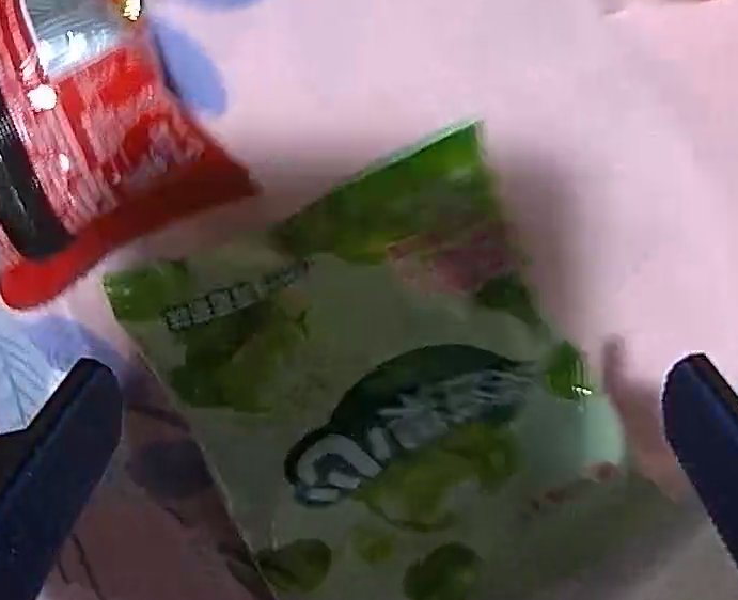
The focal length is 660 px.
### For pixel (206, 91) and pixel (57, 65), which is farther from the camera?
Pixel (206, 91)

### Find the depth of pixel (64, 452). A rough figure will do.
0.09 metres

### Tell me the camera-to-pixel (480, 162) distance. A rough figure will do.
0.14 metres

